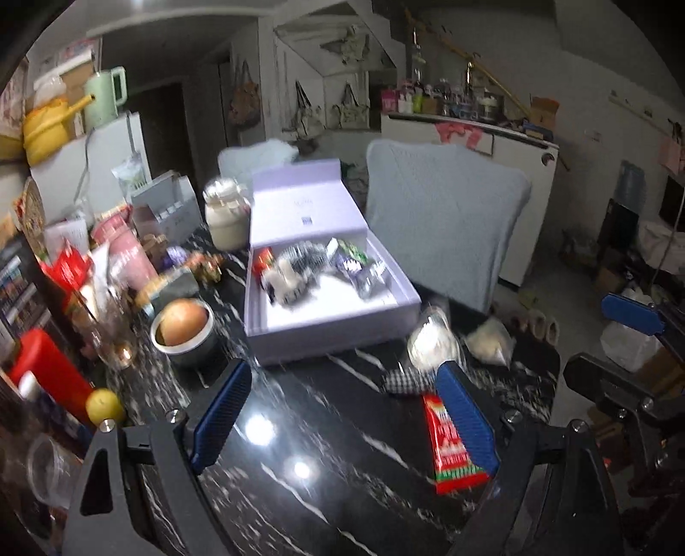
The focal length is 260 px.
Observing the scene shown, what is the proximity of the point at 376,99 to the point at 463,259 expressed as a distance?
8.150 feet

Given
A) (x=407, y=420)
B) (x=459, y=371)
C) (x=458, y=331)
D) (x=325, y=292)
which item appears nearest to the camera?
(x=459, y=371)

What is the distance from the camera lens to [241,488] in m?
0.195

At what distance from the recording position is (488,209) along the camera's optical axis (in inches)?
20.91

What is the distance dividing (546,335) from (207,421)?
1611 millimetres

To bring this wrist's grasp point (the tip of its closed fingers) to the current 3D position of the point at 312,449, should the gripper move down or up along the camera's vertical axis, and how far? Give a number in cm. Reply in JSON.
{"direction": "down", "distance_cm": 13.1}

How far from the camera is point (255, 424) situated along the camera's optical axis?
0.257 meters

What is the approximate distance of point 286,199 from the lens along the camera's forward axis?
0.568 m

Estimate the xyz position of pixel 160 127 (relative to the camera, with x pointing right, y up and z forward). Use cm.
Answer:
(-248.1, 222.5, 244.4)

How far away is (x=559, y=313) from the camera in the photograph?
129.4 centimetres

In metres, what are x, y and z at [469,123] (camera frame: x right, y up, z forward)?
(0.733, 0.955, 1.160)

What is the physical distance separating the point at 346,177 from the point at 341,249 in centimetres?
185.8

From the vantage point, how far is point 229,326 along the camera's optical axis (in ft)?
1.248

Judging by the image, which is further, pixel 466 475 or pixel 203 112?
pixel 203 112

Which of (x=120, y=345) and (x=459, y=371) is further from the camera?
(x=120, y=345)

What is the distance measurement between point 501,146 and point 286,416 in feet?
5.257

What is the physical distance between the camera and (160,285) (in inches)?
14.91

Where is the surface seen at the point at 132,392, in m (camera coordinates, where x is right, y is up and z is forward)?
(-0.305, -0.151, 0.270)

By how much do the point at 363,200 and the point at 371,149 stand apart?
4.949 ft

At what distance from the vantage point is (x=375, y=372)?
311mm

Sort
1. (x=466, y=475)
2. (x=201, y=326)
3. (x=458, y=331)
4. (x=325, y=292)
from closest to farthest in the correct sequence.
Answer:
1. (x=466, y=475)
2. (x=201, y=326)
3. (x=458, y=331)
4. (x=325, y=292)

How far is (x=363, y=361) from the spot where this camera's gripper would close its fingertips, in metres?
0.204

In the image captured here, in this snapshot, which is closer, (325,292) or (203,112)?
(325,292)

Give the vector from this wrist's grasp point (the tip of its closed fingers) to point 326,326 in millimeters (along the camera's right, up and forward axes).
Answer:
(-17, -9, 179)

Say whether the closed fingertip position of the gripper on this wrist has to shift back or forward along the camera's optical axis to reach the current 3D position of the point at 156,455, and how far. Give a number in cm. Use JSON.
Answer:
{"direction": "back", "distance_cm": 8.3}

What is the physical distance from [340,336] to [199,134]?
3799 millimetres

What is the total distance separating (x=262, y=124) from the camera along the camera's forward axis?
1.768 meters
